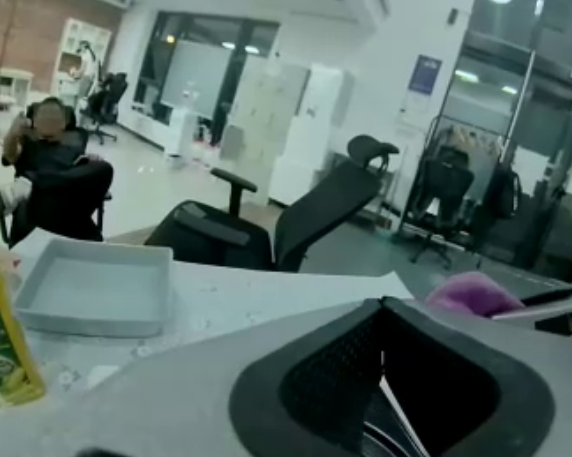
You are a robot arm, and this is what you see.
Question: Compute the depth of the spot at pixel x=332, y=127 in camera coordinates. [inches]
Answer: 111.9 inches

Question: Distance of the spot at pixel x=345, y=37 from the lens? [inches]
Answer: 106.7 inches

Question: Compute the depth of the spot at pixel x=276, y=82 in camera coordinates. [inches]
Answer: 113.6 inches

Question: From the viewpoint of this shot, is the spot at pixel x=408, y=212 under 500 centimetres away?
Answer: yes

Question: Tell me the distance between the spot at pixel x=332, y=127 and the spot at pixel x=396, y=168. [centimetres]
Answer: 88.0 centimetres

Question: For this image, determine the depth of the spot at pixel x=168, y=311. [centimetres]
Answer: 34.3 centimetres

